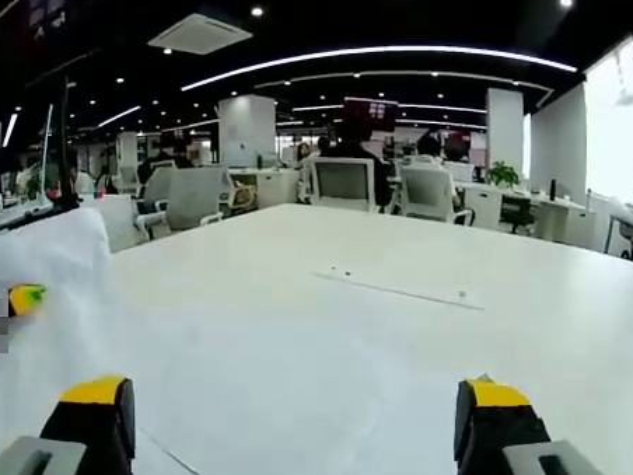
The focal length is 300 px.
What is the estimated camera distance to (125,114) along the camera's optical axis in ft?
14.931

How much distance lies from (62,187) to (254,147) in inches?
186.33

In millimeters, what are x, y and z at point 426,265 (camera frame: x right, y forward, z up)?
(219, 556, -53)

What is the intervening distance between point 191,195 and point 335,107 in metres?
3.904

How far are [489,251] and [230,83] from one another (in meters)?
5.363

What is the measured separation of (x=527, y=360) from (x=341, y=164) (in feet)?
5.792

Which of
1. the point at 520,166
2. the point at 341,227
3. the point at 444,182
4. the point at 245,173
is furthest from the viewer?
the point at 520,166

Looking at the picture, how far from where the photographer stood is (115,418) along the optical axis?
6.2cm

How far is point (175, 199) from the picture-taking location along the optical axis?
2.103 metres

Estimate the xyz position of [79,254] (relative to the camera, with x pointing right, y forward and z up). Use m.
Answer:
(-0.269, 0.256, -0.016)

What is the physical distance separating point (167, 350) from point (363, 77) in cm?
573.6

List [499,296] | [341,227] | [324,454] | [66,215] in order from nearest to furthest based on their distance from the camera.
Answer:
1. [324,454]
2. [66,215]
3. [499,296]
4. [341,227]

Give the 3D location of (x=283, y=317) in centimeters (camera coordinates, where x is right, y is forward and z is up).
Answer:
(-4.2, 36.8, -10.3)

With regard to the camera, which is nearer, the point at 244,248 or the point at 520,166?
the point at 244,248

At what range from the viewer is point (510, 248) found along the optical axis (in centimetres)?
68.2

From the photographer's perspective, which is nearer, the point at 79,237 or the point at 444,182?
the point at 79,237

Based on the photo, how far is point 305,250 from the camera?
635mm

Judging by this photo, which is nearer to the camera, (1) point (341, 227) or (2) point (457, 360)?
(2) point (457, 360)

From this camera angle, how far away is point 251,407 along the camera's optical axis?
8.52 inches

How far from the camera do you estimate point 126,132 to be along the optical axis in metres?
4.584

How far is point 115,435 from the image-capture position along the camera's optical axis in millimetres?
59

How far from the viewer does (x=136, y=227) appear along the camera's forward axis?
6.317ft

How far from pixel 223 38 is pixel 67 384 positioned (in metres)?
3.696
